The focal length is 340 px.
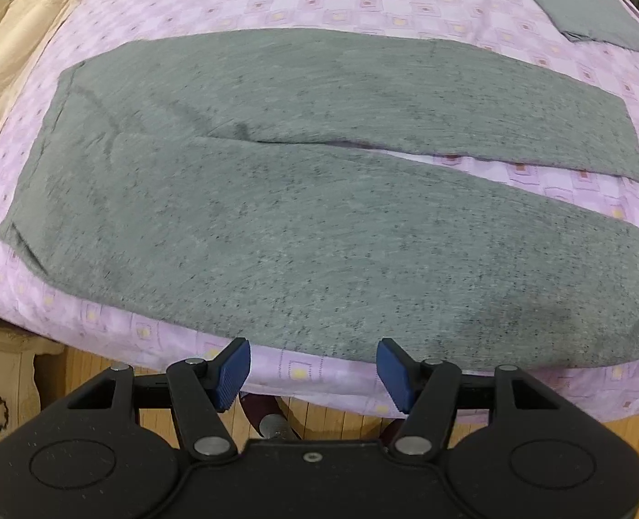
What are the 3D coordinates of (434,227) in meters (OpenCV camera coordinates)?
(0.091, -0.026, 0.263)

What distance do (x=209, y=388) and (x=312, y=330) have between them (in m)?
0.169

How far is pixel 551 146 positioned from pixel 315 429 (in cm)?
73.5

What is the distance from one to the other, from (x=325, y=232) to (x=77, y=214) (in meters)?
0.273

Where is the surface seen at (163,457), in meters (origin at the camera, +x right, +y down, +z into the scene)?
(-0.030, 0.038, 0.053)

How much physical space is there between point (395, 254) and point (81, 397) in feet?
0.766

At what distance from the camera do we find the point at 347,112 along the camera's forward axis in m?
0.302

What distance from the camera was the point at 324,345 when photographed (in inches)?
10.19

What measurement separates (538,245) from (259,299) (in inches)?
9.38

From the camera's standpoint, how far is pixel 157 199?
299 millimetres

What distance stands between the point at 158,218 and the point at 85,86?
0.296 meters

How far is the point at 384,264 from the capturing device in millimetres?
264

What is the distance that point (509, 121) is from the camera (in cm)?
28.0

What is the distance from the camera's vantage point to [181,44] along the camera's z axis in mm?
368

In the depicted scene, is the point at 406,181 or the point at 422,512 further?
the point at 406,181

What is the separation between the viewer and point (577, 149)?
10.38 inches

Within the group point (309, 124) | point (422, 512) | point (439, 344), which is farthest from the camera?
point (309, 124)

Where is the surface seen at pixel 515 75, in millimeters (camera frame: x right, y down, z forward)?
(218, -208, 295)

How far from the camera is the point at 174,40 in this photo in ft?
1.226

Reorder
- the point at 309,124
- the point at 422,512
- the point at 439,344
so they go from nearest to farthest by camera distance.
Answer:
the point at 422,512, the point at 439,344, the point at 309,124

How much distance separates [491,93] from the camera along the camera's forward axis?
0.290 meters
